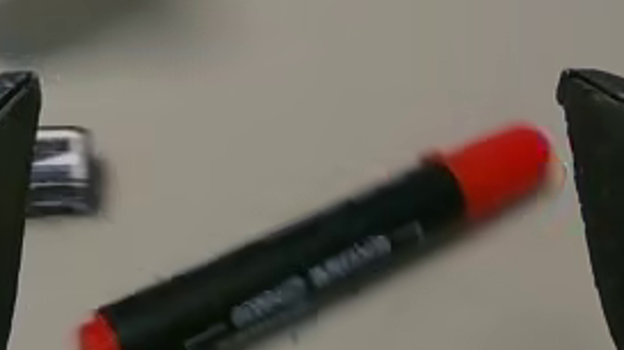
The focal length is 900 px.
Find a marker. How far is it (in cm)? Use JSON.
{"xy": [186, 321], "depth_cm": 17.4}
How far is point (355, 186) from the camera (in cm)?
21.9
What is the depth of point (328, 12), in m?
0.256
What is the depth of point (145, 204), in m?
0.208
